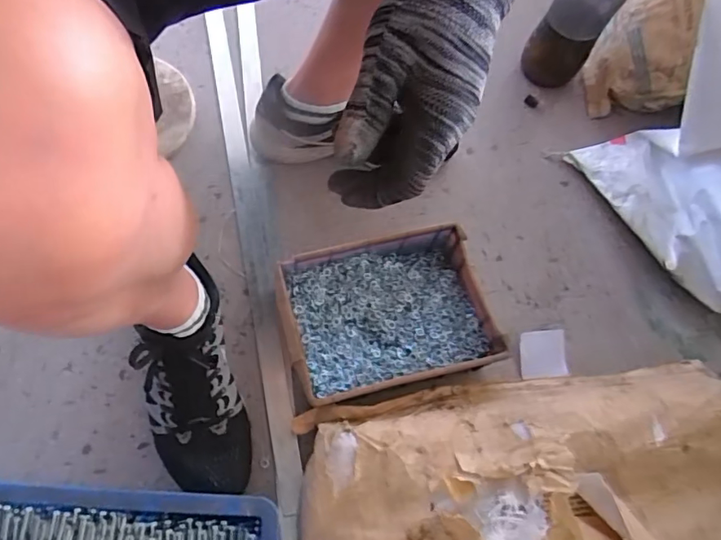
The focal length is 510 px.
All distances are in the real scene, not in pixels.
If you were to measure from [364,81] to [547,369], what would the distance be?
1.630ft

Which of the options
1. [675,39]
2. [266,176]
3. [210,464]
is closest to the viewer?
[210,464]

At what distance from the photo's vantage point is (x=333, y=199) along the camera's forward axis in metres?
0.716

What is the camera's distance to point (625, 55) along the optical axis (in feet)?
2.677

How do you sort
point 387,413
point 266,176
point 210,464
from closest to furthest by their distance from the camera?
1. point 210,464
2. point 387,413
3. point 266,176

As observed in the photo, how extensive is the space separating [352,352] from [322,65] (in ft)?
1.095

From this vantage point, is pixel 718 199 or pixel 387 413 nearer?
pixel 387 413

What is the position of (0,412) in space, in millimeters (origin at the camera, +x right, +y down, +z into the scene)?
(-421, 167, 549)

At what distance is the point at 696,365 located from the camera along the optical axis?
62.5 centimetres

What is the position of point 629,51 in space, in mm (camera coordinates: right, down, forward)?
(397, -328, 810)

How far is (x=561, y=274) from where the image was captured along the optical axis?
71.8cm

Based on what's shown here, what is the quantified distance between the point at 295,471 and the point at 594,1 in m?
0.720

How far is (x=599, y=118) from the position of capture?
0.849 m

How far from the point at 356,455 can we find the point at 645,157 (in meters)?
0.601

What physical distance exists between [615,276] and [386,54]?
57.2 centimetres

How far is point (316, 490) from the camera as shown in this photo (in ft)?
1.647

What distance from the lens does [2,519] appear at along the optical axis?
1.531 ft

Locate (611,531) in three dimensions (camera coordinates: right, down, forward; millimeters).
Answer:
(230, 244, 506)

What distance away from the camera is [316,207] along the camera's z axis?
711mm

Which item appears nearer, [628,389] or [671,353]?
[628,389]

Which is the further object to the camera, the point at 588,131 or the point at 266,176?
the point at 588,131

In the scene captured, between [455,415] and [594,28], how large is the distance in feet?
1.911

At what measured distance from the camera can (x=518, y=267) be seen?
70.9cm
